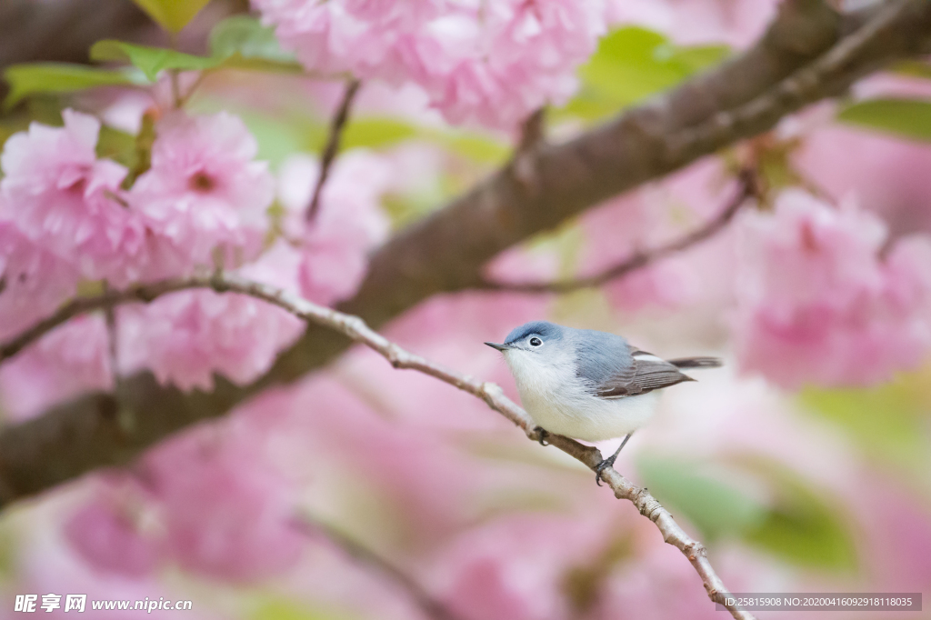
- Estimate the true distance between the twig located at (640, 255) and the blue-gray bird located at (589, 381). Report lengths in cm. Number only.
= 18.5
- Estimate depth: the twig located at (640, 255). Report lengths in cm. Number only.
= 56.4
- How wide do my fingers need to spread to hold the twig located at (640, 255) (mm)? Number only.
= 8
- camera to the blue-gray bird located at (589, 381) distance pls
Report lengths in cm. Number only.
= 39.6
